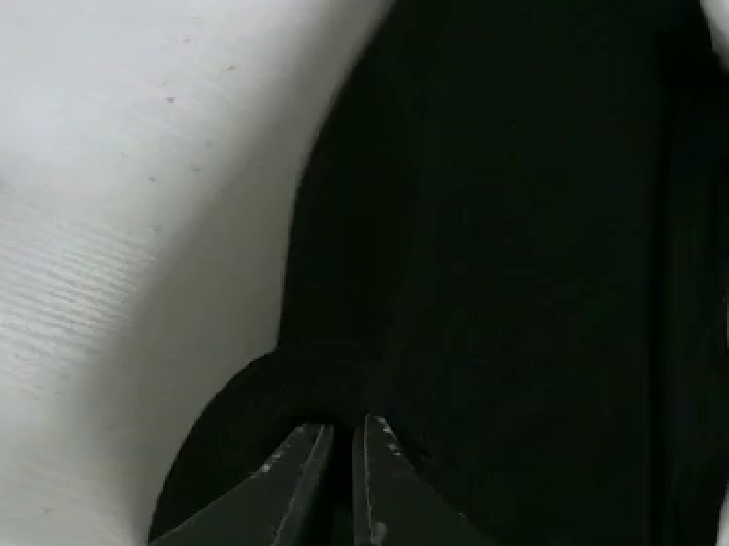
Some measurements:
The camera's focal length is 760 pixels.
Tell me if the spot at pixel (718,273) is nearer to the camera than 220 mm.
A. Yes
B. No
B. No
Along the viewing direction, how far away is the spot at pixel (430,154)?
A. 321 mm
B. 152 mm
C. 72 mm
A. 321 mm
Let me know the depth of the spot at pixel (278,319).
A. 274 mm
B. 503 mm
A. 274 mm
Tell which is farther away: the spot at pixel (545,261) or the spot at pixel (296,150).
A. the spot at pixel (545,261)
B. the spot at pixel (296,150)
A. the spot at pixel (545,261)
delta depth the spot at pixel (605,387) vs the spot at pixel (325,203)?
A. 72 mm
B. 45 mm
A. 72 mm
Taking depth into account, what's the distance between the spot at pixel (278,319) and the spot at pixel (325,203)?
A. 30 mm
B. 19 mm
C. 49 mm
D. 12 mm
C. 49 mm
